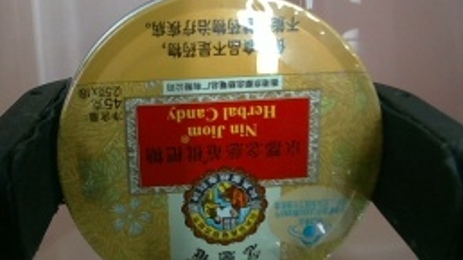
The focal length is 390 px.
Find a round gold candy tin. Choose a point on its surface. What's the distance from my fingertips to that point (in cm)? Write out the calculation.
Where the fingertips would meet: at (209, 108), depth ≈ 11.2 cm
Round gold candy tin: at (219, 133), depth ≈ 7.1 cm
Ahead = object depth - fingertip depth = 7.1 - 11.2 = -4.1 cm
Right of the fingertips ≈ -0.1 cm
Down from the fingertips ≈ 0.2 cm
Distance = √(ahead² + right² + down²) = √((-4.1)² + (-0.1)² + 0.2²) = 4.1 cm
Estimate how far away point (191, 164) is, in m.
0.072
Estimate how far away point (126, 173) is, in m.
0.072
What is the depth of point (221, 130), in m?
0.071
